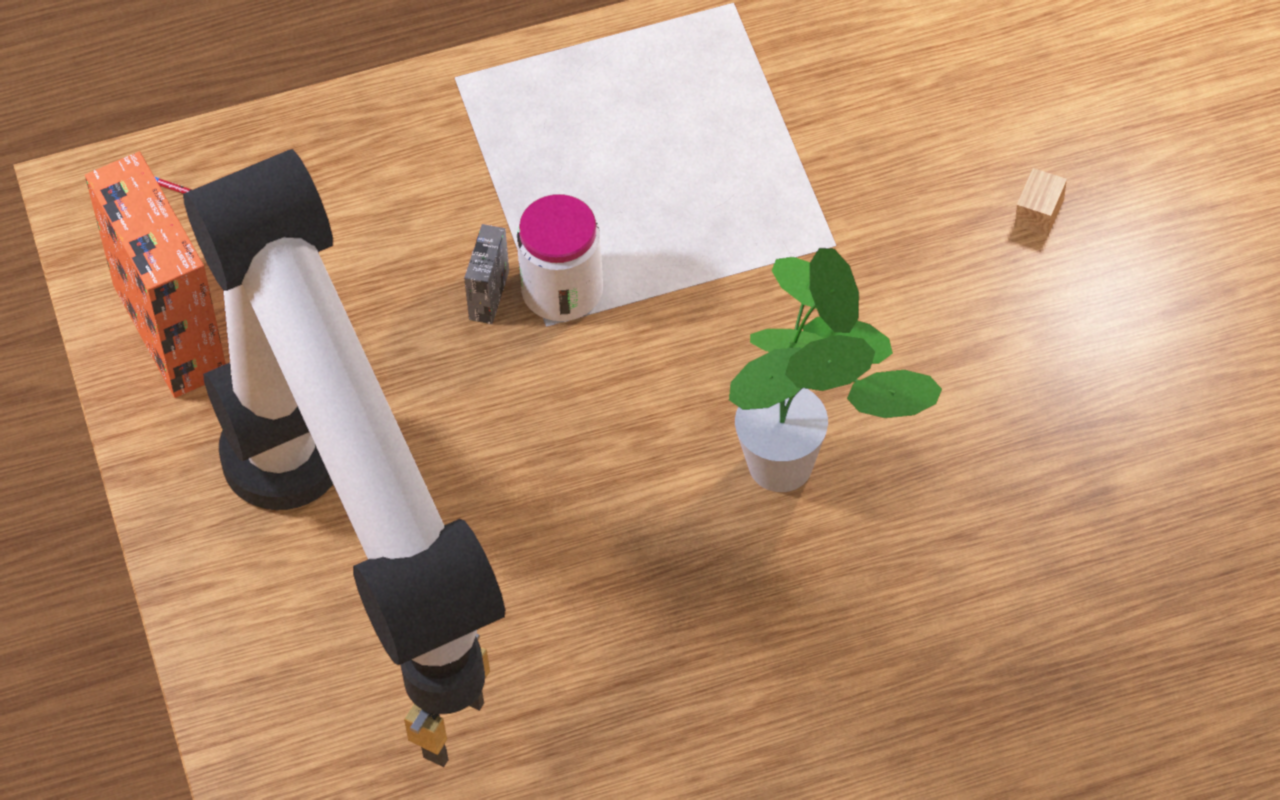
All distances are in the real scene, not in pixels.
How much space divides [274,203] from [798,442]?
697 mm

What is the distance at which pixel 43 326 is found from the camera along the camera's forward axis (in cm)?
495.3

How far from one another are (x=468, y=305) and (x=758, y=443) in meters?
0.375

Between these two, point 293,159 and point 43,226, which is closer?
point 293,159

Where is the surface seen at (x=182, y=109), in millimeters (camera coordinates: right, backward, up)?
(-637, -5141, 404)

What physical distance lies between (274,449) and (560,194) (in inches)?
16.12

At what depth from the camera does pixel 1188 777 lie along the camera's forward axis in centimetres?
364.9

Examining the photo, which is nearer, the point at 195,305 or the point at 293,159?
the point at 293,159

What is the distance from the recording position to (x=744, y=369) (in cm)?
360.5

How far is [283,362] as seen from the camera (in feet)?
10.919

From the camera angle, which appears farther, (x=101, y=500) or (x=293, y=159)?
(x=101, y=500)

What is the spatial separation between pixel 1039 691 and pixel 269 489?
0.815 m

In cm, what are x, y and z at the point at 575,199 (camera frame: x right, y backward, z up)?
(-6.8, -388.6, 21.1)

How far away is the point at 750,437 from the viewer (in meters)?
3.770

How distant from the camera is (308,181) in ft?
10.927

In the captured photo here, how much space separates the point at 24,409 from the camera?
488.4 cm

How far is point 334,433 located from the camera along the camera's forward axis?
3.302m

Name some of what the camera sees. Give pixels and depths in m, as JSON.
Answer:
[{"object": "box", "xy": [486, 274], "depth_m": 3.889}, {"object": "block", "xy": [1040, 202], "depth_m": 3.974}]
